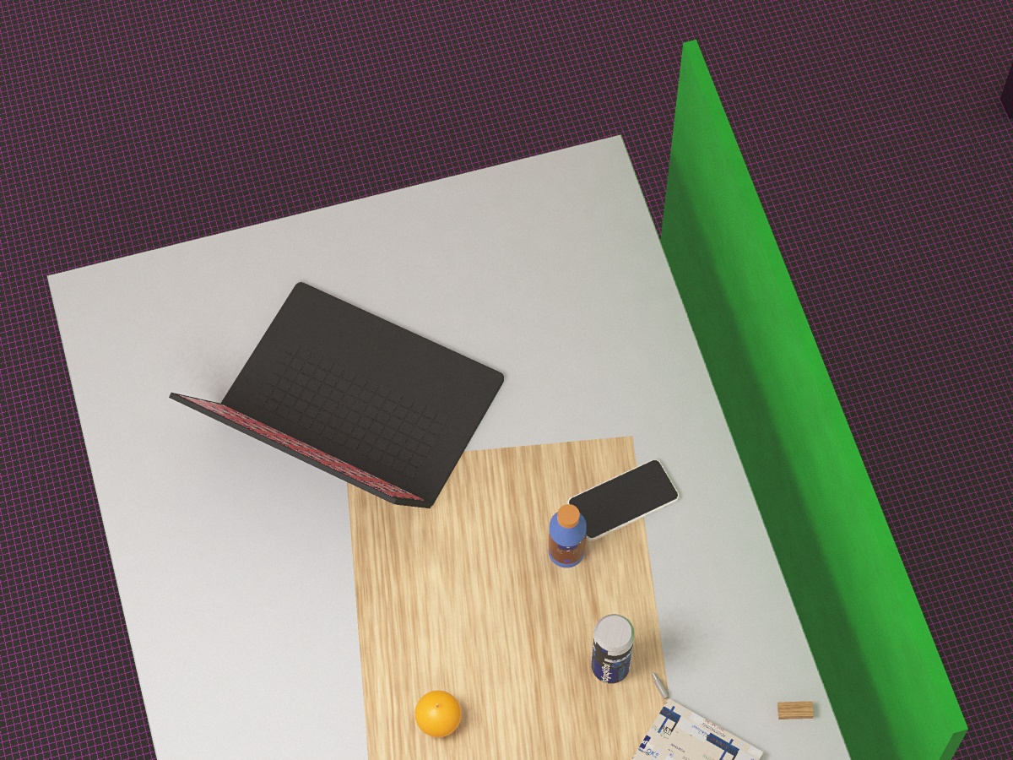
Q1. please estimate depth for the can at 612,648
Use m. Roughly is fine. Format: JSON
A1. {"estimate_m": 3.0}

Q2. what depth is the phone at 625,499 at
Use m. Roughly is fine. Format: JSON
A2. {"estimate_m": 3.3}

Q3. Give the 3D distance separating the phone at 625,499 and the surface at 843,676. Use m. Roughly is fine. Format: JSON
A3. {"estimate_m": 0.5}

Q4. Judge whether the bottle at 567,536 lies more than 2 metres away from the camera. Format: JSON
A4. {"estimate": true}

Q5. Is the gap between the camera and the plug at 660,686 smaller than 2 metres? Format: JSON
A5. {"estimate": false}

